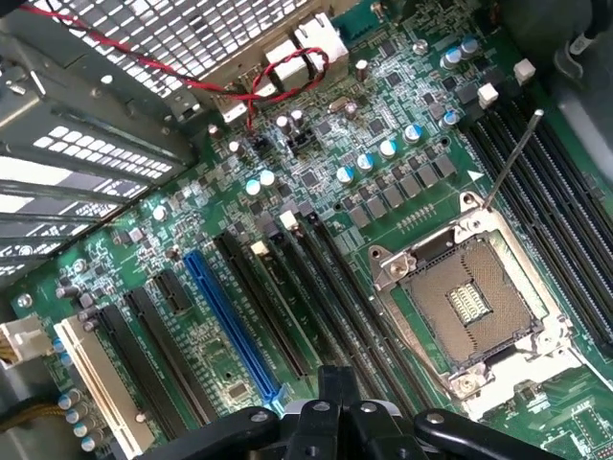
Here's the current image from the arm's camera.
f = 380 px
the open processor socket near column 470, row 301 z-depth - 20.0 centimetres
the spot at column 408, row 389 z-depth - 20.2 centimetres
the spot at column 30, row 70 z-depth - 10.7 centimetres
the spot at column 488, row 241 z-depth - 19.6 centimetres
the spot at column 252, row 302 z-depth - 20.2 centimetres
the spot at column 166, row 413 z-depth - 21.0 centimetres
